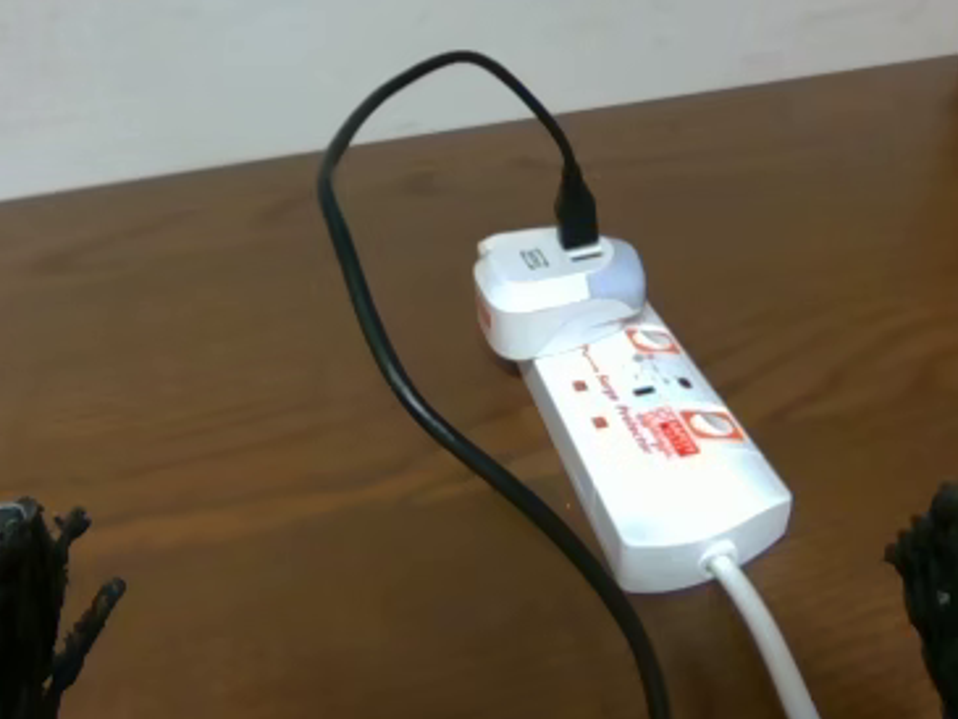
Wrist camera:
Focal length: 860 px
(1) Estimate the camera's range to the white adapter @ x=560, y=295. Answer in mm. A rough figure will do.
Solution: 341 mm
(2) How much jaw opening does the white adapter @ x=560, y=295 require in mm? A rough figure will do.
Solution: 68 mm
